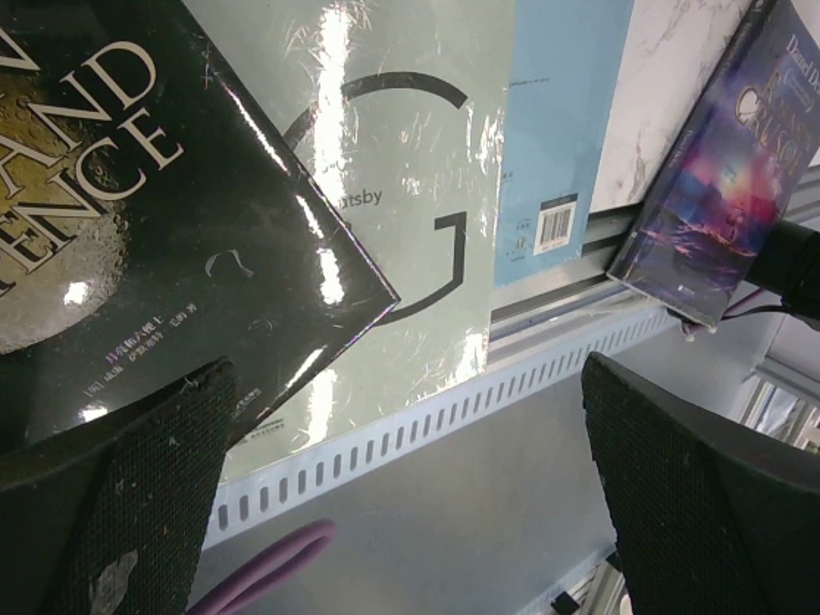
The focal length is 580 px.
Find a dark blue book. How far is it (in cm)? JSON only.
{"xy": [772, 100], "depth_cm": 41.3}
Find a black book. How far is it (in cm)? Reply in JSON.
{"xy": [134, 233], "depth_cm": 16.3}
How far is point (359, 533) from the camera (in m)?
0.37
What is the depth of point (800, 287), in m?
0.47
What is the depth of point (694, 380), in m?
0.66
